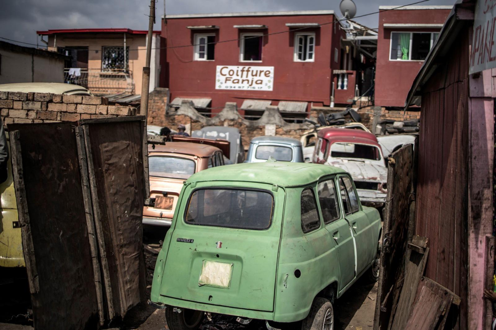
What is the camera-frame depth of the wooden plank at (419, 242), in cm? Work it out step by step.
Edge pixels: (412, 239), (427, 243)
True span parallel to the image plane: about 16.1 cm
Span in the image = sqrt((427 - 412)^2 + (243 - 239)^2) = 16 px
Focal length: about 440 px
Depth = focal length * true span / span in the image = 440 * 16.1 / 16 = 442.8 cm
